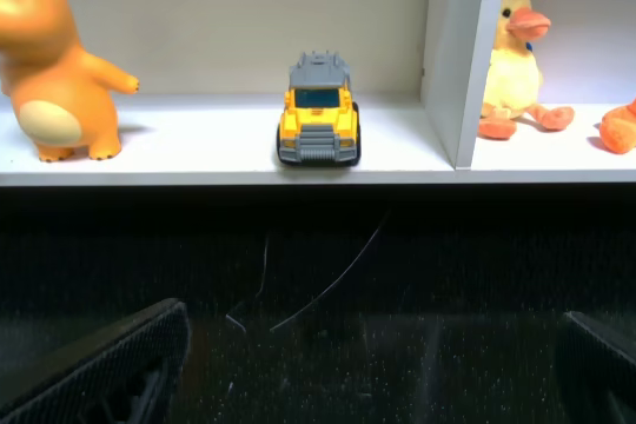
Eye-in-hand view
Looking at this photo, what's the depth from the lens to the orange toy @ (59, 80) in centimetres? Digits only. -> 27.1
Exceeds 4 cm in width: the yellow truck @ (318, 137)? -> yes
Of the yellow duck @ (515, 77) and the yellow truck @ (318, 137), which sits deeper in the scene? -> yellow duck
